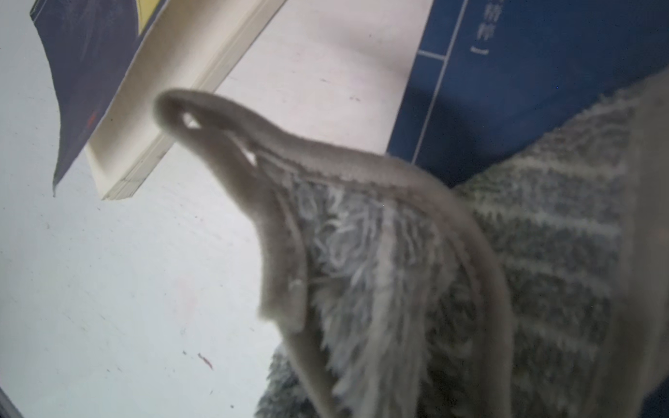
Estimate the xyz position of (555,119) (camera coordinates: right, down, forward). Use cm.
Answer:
(6.0, -2.3, 8.1)

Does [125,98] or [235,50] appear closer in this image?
[235,50]

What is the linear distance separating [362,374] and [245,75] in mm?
114

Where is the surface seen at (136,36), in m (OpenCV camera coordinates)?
(-0.078, -0.065, 0.131)

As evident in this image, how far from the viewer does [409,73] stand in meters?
0.101

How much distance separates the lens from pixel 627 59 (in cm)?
7.2

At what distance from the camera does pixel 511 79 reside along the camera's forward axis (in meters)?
0.086

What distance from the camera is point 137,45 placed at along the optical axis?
12.9 centimetres

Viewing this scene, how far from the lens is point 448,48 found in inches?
3.70

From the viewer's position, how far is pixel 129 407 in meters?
0.186

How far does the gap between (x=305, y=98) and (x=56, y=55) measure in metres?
0.153

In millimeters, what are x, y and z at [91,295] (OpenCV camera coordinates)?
(-132, 43, 197)

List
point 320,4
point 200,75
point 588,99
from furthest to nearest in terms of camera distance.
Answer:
1. point 200,75
2. point 320,4
3. point 588,99

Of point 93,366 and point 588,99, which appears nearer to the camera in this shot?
point 588,99

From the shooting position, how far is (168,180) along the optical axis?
161 millimetres

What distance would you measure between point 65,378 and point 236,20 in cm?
21.6

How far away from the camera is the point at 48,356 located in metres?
0.222

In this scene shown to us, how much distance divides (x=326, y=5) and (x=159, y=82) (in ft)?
0.270

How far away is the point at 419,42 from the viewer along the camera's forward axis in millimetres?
99

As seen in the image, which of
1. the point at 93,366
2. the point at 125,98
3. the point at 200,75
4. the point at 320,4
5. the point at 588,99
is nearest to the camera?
the point at 588,99

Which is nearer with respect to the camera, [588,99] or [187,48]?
[588,99]

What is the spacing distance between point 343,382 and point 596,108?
0.085 meters

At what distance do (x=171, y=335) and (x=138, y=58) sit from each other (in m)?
0.120
